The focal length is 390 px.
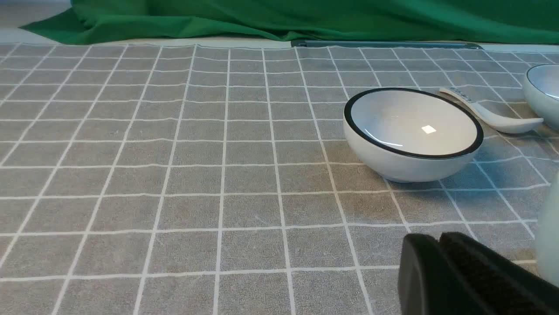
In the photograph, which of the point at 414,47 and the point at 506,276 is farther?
the point at 414,47

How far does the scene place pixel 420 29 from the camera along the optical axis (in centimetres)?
61.2

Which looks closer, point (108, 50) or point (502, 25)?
point (108, 50)

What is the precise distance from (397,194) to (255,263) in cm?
13.9

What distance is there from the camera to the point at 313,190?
0.336 metres

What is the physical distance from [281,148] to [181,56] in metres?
0.240

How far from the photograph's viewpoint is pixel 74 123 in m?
0.397

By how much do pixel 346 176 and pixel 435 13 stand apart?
0.386 m

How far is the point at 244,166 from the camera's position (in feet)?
1.173

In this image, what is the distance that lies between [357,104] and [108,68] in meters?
0.323

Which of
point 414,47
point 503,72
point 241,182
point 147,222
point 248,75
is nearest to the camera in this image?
point 147,222

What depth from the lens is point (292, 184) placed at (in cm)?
34.0

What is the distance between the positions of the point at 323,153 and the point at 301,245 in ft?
0.382

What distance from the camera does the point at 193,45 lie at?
565 mm

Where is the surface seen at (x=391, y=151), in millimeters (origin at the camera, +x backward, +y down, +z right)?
(-296, -8, 83)

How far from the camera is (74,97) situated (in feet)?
1.429

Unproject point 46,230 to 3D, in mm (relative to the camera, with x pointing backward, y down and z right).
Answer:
(-288, 49, -170)

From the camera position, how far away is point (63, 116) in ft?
1.329

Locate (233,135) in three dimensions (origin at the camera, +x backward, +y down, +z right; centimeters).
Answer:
(-39.6, -2.7, -4.7)

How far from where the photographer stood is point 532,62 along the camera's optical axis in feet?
1.908

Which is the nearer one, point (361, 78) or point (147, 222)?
point (147, 222)

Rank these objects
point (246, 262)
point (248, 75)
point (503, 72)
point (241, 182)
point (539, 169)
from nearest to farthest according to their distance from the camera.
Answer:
point (246, 262)
point (241, 182)
point (539, 169)
point (248, 75)
point (503, 72)

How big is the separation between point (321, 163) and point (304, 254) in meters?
0.110
